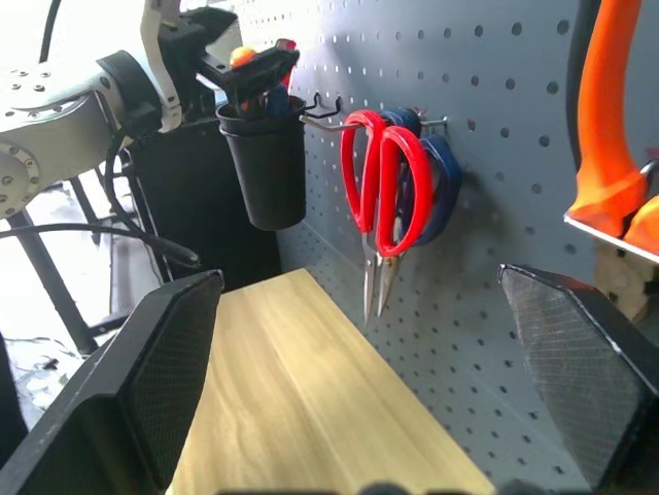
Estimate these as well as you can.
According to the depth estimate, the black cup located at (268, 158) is 34.8 centimetres from the camera.
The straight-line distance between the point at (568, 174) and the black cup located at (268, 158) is 23.4 centimetres.
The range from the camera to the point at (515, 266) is 10.1 centimetres.
